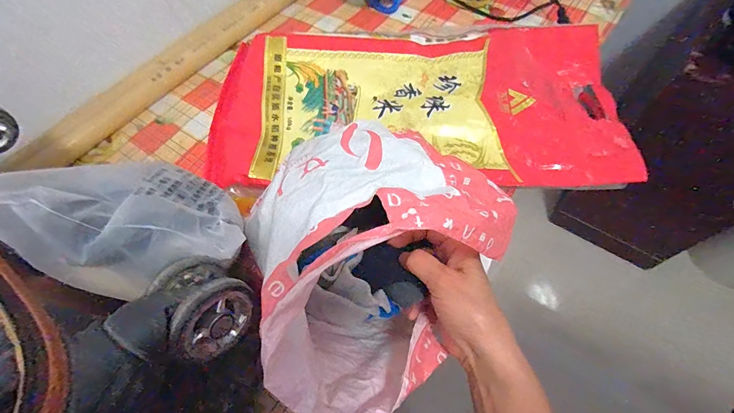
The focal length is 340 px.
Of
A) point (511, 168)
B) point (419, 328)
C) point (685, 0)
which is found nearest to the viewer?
point (419, 328)

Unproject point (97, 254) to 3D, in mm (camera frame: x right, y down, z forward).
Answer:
(-160, 28, 203)

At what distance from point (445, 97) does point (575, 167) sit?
196 millimetres

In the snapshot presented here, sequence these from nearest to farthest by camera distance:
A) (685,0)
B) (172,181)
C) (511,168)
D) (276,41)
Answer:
(172,181) < (511,168) < (276,41) < (685,0)

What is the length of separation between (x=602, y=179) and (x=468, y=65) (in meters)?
0.244

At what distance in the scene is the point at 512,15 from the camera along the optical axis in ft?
2.075

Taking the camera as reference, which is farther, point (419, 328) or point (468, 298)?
point (419, 328)

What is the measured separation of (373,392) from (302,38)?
1.570 feet

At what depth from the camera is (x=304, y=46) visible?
1.680 feet

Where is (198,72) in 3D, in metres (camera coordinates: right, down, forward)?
(-0.289, -0.230, 0.587)

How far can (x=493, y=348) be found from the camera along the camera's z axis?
24.2 cm

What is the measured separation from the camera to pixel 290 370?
192 millimetres

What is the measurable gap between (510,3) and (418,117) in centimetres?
35.7

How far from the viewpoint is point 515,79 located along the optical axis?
49.6 cm

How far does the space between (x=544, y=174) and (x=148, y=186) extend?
17.24 inches

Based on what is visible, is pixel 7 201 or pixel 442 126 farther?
pixel 442 126

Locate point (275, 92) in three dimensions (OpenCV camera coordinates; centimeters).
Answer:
(-13.2, -16.4, 49.5)

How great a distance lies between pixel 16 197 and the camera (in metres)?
0.188

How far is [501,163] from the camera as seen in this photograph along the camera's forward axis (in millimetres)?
456

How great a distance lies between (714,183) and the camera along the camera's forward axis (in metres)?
1.001

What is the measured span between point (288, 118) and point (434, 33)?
277 mm

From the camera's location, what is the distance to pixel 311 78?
1.667 ft

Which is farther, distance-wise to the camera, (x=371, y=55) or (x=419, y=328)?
(x=371, y=55)
